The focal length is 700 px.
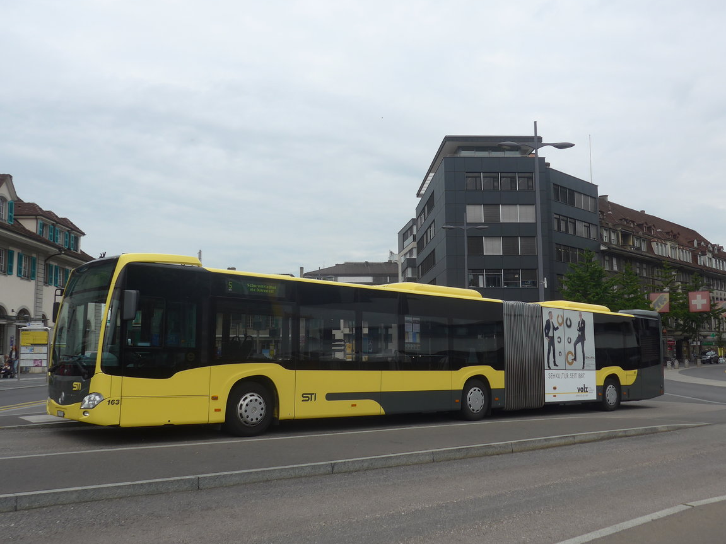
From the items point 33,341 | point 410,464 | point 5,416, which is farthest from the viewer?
point 33,341

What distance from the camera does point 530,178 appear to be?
210 ft

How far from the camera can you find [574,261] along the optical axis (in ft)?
219

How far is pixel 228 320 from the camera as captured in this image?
11.7m

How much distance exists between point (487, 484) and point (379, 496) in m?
1.52

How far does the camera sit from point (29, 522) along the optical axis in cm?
603

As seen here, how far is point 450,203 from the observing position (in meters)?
62.9

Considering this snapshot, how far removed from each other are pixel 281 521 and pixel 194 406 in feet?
17.1

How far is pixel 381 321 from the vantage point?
13968mm

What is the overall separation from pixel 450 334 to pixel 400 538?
32.1ft

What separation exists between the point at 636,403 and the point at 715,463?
47.0 feet

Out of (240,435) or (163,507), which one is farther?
(240,435)

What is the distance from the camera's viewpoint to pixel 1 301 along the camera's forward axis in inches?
1624

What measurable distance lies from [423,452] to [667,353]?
77074 millimetres

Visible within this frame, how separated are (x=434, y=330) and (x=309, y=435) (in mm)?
4086

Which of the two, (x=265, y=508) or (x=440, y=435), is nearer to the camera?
(x=265, y=508)

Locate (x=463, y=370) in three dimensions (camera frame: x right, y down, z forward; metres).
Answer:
(2.22, 2.20, 15.51)

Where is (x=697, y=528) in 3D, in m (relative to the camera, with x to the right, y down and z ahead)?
(2.98, 2.28, 6.23)

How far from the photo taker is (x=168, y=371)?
1090cm

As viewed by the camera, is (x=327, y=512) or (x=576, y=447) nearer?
(x=327, y=512)

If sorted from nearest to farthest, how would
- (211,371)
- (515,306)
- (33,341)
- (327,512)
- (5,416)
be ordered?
(327,512)
(211,371)
(5,416)
(515,306)
(33,341)

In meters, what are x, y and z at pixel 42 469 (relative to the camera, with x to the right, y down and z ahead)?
(-3.61, 2.23, 7.86)

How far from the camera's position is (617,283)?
189 ft
